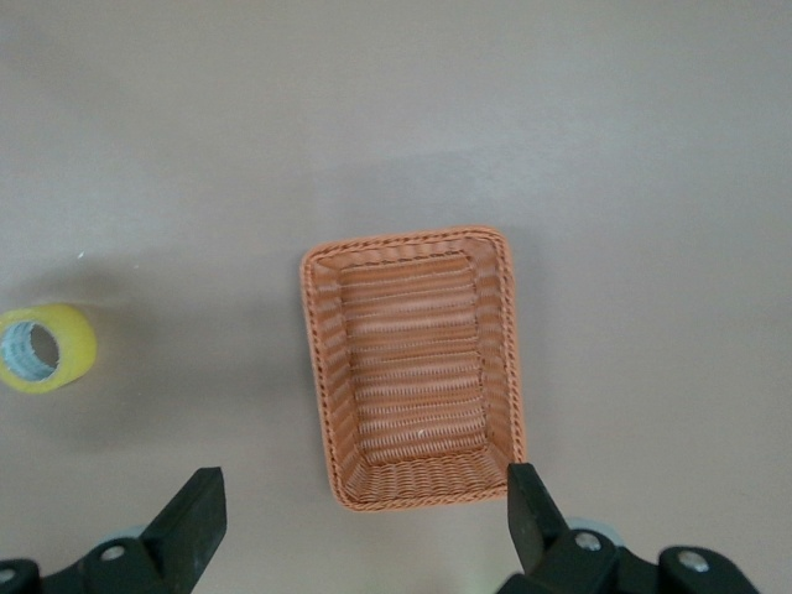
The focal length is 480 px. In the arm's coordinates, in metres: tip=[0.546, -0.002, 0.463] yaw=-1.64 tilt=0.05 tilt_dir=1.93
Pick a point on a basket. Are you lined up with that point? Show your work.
Basket: at (411, 312)
Where the gripper would land: (403, 299)
Offset right in the image: about 0.009 m
Offset up in the image: about -0.016 m
Image right, in the arm's axes = (cos(yaw), sin(yaw)) = (cos(-1.64), sin(-1.64)) = (-0.069, -0.998)
Image up, in the arm's axes = (-sin(yaw), cos(yaw)) = (0.998, -0.069)
Move = offset right * image right + offset up * image up = 0.009 * (-0.069, -0.998) + (-0.016) * (0.998, -0.069) = (-0.017, -0.008) m
Goal = tip + move = (0.546, -0.002) + (-0.017, -0.008) = (0.529, -0.010) m
Length of the move = sqrt((-0.017)^2 + (-0.008)^2) = 0.019 m
Lined up (within 0.02 m)? 0.019 < 0.02, so yes
